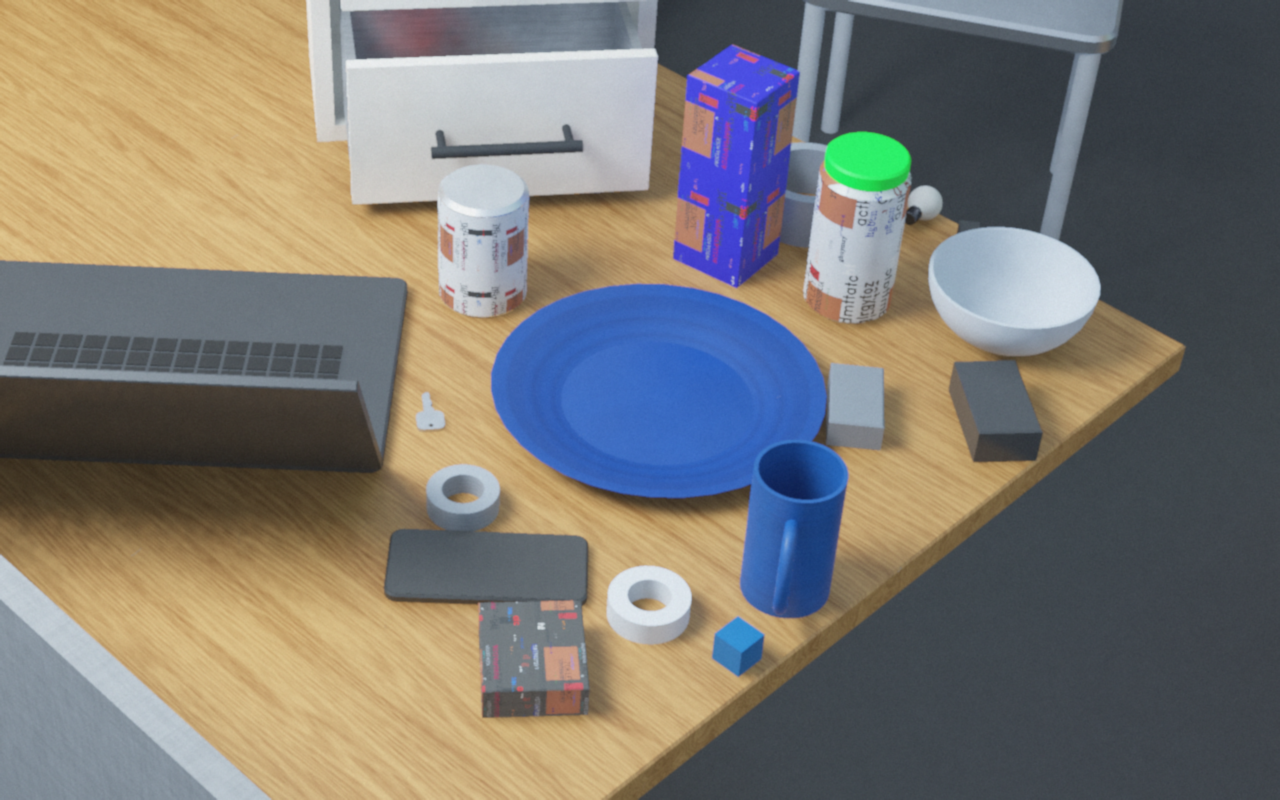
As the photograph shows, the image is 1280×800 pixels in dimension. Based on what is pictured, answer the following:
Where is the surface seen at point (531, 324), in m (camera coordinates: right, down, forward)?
(-0.089, -0.062, 1.679)

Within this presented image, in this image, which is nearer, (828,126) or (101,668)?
(101,668)

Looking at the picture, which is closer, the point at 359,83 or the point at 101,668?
the point at 101,668

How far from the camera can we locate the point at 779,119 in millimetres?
1695

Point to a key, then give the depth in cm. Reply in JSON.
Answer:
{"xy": [429, 417], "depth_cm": 160.7}

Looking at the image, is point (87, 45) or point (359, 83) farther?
point (87, 45)

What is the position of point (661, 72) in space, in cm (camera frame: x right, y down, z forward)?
(2.1, -32.7, 203.9)

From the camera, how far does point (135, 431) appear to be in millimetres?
1464

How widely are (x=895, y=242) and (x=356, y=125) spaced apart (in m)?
0.47

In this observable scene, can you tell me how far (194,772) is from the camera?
1.08 metres

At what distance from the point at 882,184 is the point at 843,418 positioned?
7.73 inches

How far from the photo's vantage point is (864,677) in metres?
2.44

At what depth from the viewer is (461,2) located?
1.76 meters

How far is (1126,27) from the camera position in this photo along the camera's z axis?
3.71m

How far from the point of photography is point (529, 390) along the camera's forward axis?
162.6 centimetres

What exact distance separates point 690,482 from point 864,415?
6.18 inches

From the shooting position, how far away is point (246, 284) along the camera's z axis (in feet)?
5.62

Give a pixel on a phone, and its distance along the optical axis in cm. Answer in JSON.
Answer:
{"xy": [485, 567], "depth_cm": 147.6}

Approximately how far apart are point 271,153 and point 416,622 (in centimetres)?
61.7
